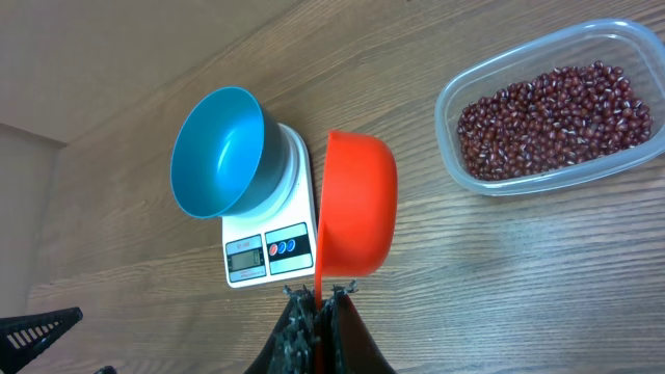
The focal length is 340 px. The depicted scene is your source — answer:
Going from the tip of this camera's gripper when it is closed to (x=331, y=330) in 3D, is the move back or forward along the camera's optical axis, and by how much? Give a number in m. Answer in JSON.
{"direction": "back", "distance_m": 0.019}

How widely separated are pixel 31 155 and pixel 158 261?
624 millimetres

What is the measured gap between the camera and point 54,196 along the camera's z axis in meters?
0.89

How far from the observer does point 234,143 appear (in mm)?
479

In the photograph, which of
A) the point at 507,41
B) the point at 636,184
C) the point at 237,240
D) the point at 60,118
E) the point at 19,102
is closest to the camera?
the point at 636,184

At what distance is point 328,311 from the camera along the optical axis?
0.261 feet

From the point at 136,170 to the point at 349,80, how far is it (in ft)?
1.64

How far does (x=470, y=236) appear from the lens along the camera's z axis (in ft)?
1.09

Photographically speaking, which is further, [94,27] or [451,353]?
[94,27]

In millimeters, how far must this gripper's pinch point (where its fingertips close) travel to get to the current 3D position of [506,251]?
274

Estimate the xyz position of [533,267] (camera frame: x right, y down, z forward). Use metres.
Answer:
(0.181, 0.073, 0.298)

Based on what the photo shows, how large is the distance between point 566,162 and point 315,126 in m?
0.30

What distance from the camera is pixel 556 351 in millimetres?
276

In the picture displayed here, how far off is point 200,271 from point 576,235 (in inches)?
19.05

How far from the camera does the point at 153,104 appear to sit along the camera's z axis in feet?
2.38

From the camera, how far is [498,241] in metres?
0.32

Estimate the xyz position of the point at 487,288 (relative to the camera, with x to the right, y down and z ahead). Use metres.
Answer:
(0.148, 0.096, 0.313)

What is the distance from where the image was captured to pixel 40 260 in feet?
2.76

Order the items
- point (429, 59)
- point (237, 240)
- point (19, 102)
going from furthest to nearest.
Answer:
point (19, 102) > point (237, 240) > point (429, 59)

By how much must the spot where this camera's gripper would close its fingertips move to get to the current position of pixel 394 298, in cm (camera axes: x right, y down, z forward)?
(6.9, 8.5, 26.1)

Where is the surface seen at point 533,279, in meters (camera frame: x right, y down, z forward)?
(0.180, 0.084, 0.295)

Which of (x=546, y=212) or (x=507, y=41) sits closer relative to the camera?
(x=546, y=212)

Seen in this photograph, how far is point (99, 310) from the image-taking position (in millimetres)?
645

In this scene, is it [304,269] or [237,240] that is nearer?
[304,269]

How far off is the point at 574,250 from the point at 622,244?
0.109ft

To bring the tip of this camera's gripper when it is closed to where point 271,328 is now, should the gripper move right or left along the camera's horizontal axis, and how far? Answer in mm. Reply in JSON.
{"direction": "left", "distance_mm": 73}

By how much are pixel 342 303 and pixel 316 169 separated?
1.219 ft
